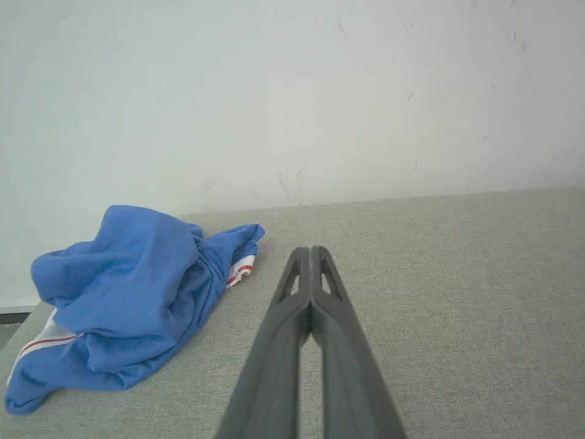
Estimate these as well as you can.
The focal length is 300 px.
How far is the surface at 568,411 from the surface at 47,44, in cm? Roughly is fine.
75 cm

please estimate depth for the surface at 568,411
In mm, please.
174 mm

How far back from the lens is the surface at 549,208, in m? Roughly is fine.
0.37 m

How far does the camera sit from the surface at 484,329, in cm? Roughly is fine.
23 cm

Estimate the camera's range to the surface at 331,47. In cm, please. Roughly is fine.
47 cm

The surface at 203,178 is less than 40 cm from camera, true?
No

